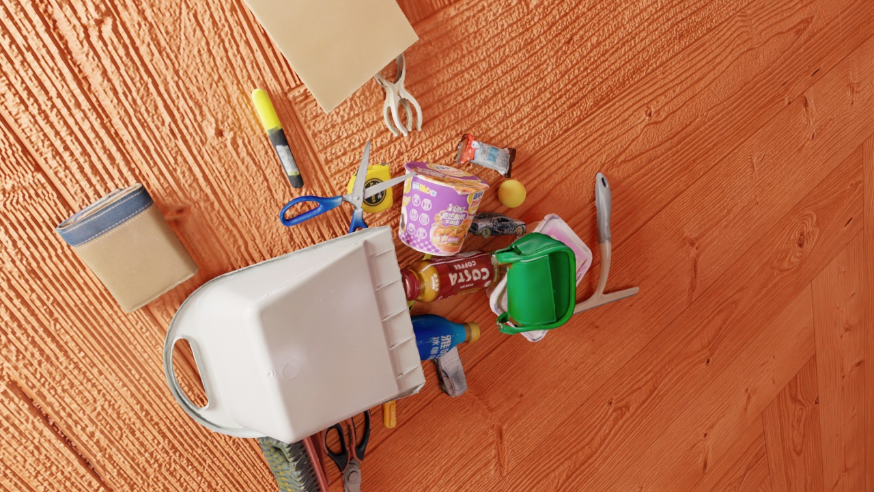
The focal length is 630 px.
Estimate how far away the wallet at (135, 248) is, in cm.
64.8
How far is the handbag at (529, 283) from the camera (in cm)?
88.3
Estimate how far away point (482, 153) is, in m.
0.864
